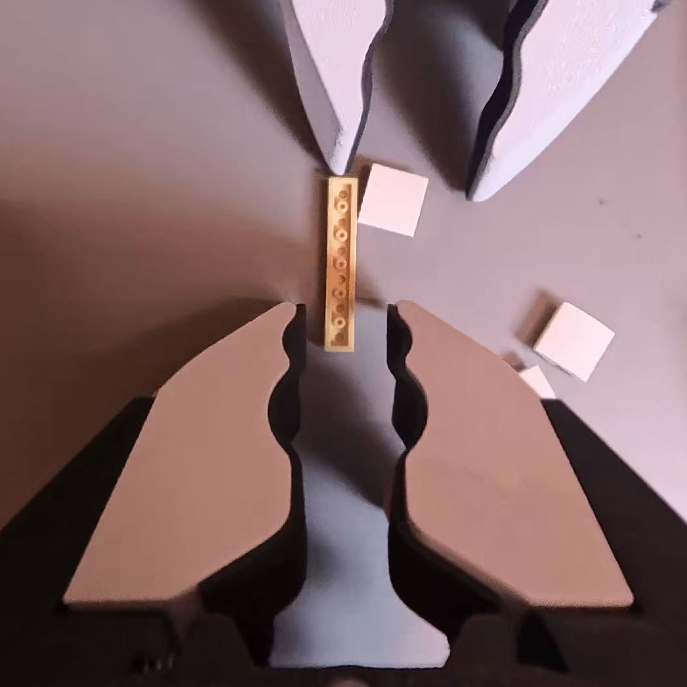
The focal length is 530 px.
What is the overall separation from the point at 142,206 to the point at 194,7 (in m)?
0.060

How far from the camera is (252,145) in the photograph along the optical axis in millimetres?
151

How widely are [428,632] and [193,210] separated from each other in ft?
0.445

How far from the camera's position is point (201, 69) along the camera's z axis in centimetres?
15.2

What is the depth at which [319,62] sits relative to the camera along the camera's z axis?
11.9 cm

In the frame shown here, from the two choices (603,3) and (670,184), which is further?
(670,184)

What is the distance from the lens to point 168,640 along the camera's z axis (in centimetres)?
6.3

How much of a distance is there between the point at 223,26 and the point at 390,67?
0.162 feet

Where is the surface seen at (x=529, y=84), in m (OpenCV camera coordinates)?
(0.041, -0.058, 0.117)

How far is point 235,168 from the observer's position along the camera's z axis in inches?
5.95

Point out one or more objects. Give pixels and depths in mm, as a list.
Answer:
- white square tiles (394,208): 150 mm
- yellow studded plate (340,264): 148 mm

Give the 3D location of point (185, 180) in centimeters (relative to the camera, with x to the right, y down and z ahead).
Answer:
(-4.5, -4.7, 15.1)

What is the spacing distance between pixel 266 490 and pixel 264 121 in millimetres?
114

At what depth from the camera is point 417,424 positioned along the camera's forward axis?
0.309 feet

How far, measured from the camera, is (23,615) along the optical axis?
6.2 centimetres

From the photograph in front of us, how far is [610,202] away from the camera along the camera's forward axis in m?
0.152
